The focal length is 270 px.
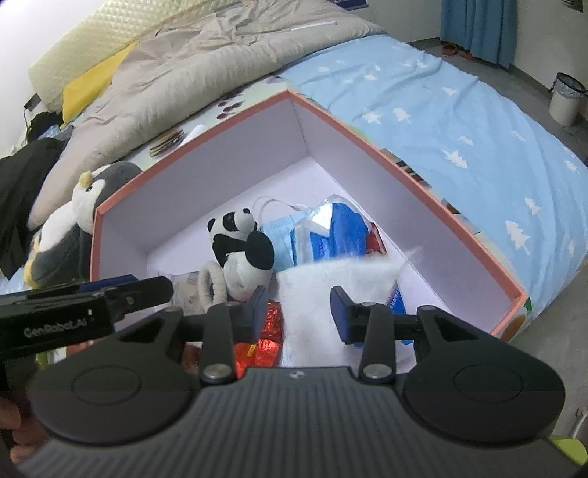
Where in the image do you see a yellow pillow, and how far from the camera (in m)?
[94, 82], 1.135 m

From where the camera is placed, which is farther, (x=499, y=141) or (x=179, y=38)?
(x=179, y=38)

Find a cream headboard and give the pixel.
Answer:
(92, 40)

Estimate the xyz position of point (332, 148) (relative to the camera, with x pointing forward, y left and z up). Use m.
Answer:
(0.307, -0.039, 0.092)

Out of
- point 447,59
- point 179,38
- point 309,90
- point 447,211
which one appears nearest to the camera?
point 447,211

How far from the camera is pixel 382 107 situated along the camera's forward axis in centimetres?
43.7

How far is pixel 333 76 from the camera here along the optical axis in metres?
0.536

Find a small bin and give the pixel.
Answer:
(566, 97)

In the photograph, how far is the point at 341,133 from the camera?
257 mm

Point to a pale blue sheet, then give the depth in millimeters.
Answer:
[459,121], 382 millimeters

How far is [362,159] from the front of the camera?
0.248 meters

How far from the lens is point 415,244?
240mm

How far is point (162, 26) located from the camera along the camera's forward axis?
122.8cm

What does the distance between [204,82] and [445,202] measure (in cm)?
55.9

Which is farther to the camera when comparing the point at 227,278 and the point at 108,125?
the point at 108,125

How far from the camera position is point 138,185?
305 millimetres

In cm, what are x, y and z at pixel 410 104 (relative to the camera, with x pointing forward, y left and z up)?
(42.9, -20.3, 22.4)

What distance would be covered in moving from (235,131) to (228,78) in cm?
33.7

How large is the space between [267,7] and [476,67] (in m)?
1.551

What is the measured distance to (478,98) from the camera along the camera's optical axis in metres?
0.410

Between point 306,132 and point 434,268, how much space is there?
9.35 inches
